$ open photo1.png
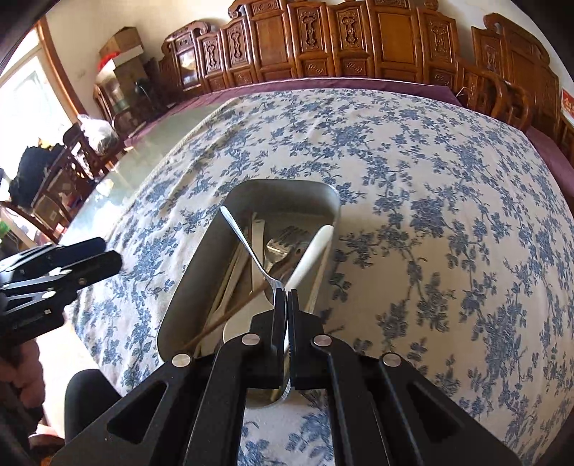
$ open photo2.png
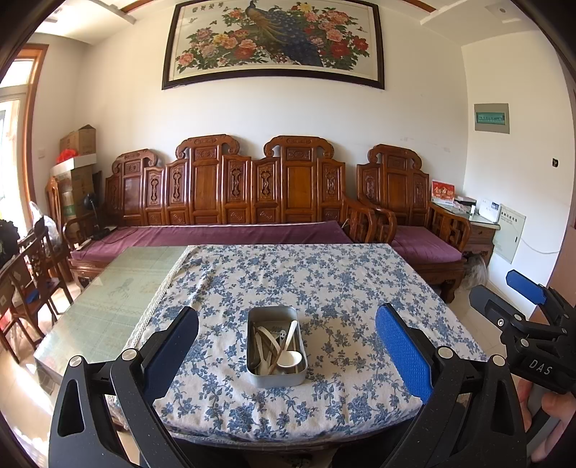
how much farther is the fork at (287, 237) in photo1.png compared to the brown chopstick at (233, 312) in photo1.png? How much farther the fork at (287, 237) in photo1.png is than the brown chopstick at (233, 312) in photo1.png from the camera: 0.041 metres.
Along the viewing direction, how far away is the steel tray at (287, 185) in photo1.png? The distance from the camera to the steel tray at (287, 185) in photo1.png comes out to 0.234 metres.
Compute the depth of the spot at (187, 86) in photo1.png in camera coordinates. The distance between the lens and the spot at (187, 86) in photo1.png is 1.275 metres.
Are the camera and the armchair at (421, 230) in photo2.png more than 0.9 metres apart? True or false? True
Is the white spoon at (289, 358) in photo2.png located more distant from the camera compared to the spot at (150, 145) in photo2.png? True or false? False
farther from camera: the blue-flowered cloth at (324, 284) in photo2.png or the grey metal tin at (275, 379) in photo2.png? For the blue-flowered cloth at (324, 284) in photo2.png versus the grey metal tin at (275, 379) in photo2.png, the deeper object is the blue-flowered cloth.
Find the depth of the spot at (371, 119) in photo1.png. The camera sees the spot at (371, 119) in photo1.png at a depth of 0.375 metres.
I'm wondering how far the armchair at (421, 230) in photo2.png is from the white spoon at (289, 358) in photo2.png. The actual distance between the white spoon at (289, 358) in photo2.png and the armchair at (421, 230) in photo2.png is close to 1.568 metres.
